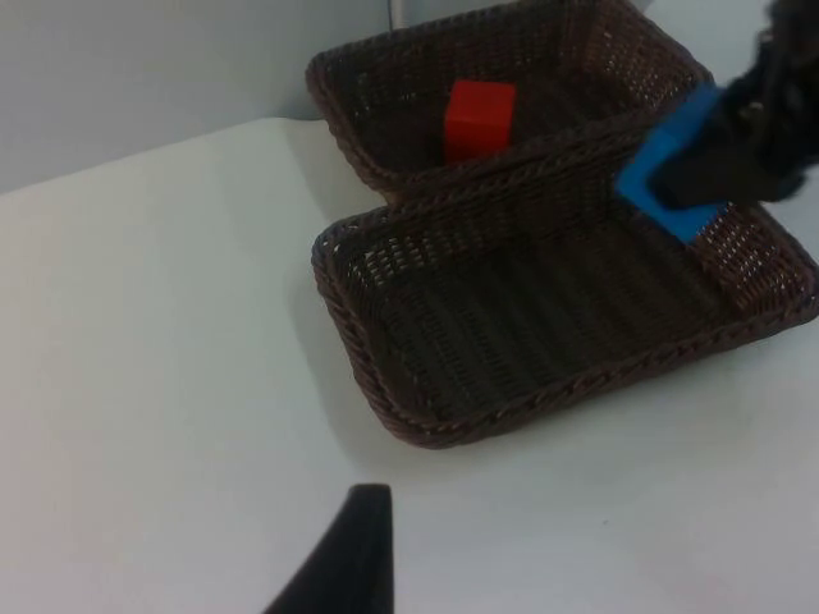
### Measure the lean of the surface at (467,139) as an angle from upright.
0 deg

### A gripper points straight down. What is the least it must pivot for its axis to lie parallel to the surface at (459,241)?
18 deg

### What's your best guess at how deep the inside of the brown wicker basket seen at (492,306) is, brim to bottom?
5 cm

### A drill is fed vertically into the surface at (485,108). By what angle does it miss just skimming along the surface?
88 deg

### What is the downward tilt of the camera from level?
49 deg

